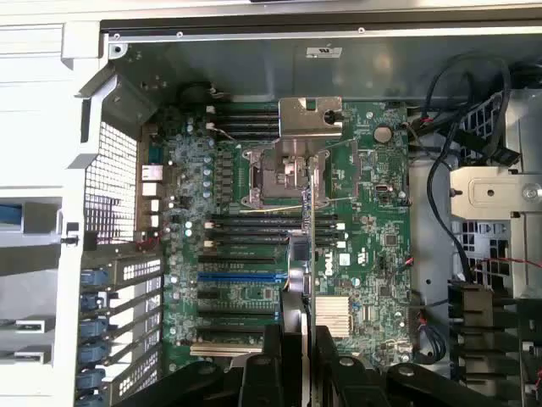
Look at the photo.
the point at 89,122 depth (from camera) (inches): 10.6
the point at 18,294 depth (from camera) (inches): 16.3
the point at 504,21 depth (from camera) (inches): 9.6
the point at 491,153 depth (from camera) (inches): 11.7
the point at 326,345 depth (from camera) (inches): 4.3
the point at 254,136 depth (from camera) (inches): 15.5
